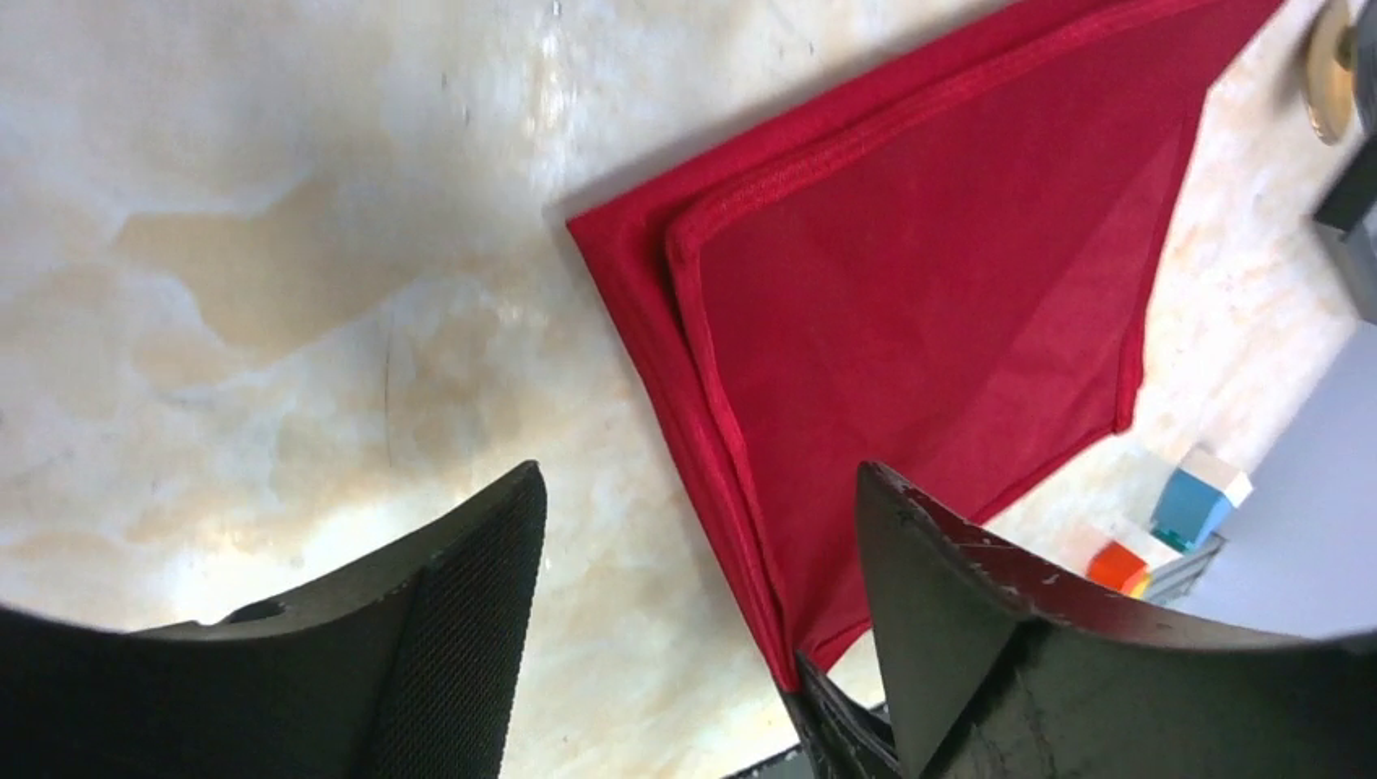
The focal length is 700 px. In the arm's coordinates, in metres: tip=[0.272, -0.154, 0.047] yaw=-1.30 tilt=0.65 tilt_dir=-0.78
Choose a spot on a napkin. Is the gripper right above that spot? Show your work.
Napkin: at (910, 309)
Going straight down, the gripper lands at: (619, 401)
Offset right in the picture ≈ 0.100 m
Offset up in the picture ≈ 0.000 m
Picture right, in the arm's axes = (cos(yaw), sin(yaw)) = (cos(-1.30), sin(-1.30)) = (0.267, -0.964)
Picture up, in the arm's axes = (-sin(yaw), cos(yaw)) = (0.964, 0.267)
Move = offset right · picture right + offset up · picture up = 0.100 · (0.267, -0.964) + 0.000 · (0.964, 0.267) = (0.027, -0.096) m
New position = tip + move = (0.272, -0.154) + (0.027, -0.096) = (0.299, -0.250) m
Length of the move = √(0.027² + (-0.096)²) = 0.100 m
Lined up (within 0.02 m)? 0.100 ≥ 0.02, so no
